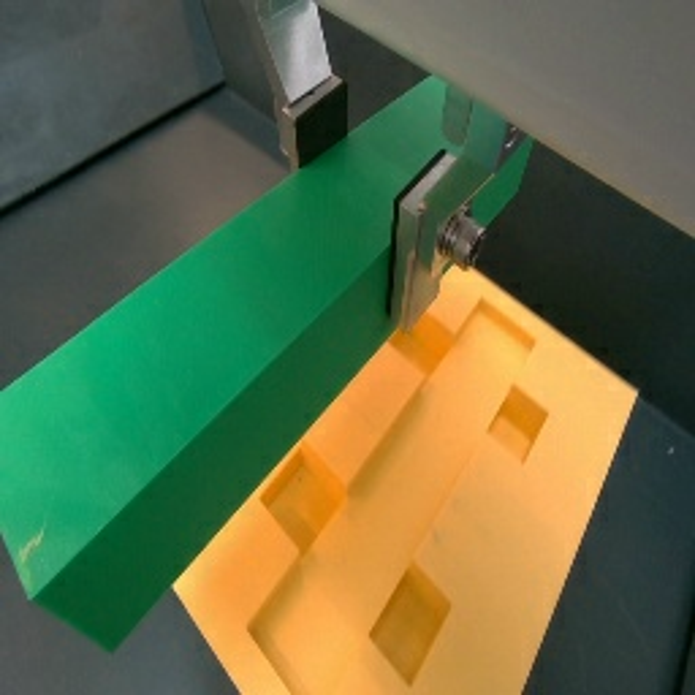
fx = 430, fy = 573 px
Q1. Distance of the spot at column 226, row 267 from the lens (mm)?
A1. about 108 millimeters

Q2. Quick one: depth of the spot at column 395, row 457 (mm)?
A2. about 231 millimeters

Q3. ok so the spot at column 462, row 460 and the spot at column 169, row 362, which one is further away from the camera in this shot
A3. the spot at column 462, row 460

